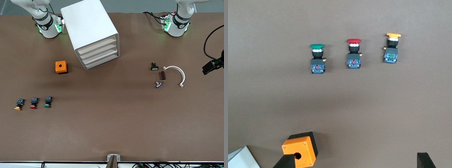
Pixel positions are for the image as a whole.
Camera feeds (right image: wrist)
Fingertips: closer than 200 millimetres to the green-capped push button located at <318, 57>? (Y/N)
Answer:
N
